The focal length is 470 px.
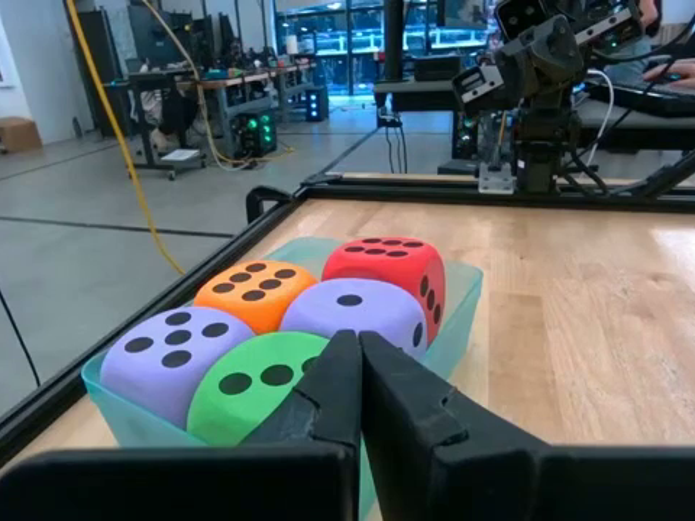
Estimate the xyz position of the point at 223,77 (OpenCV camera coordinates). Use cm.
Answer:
(-118.7, -174.9, 440.9)

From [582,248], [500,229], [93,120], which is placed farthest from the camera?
[93,120]

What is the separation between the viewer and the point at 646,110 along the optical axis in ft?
3.235

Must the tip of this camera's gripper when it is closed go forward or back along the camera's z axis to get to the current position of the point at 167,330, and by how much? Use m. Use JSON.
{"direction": "forward", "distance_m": 0.174}

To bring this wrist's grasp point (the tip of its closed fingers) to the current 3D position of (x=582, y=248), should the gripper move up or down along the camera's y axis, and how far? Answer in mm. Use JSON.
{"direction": "up", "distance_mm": 35}

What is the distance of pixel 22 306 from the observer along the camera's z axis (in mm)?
2152

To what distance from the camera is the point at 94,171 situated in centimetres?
458.9

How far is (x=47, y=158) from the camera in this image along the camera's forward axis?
513.4 centimetres

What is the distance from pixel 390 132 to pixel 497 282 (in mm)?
972

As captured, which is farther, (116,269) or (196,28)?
(196,28)

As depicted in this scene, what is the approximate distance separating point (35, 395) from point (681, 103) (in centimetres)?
114.6

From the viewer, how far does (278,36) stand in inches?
204.61

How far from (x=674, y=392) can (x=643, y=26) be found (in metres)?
0.348

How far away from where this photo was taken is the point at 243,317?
30.2 centimetres

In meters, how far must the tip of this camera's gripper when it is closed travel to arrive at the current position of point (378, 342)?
0.011

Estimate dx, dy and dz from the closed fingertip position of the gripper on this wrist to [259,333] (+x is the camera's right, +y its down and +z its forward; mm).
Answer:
(-59, 27, 189)

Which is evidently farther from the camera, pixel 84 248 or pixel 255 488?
pixel 84 248

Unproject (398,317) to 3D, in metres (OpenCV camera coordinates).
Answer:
(0.031, 0.035, 0.291)

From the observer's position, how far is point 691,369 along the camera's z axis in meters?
0.368

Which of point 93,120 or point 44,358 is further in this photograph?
point 93,120

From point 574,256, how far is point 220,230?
267.8 cm

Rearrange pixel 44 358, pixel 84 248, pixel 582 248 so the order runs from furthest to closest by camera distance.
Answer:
1. pixel 84 248
2. pixel 44 358
3. pixel 582 248

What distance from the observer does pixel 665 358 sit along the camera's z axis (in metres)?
0.381

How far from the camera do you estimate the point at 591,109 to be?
107.1 centimetres

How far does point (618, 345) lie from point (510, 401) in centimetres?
12.6

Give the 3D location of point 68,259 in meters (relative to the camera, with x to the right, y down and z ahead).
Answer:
(-1.648, -0.004, 2.646)

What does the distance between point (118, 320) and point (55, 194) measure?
8.541 feet
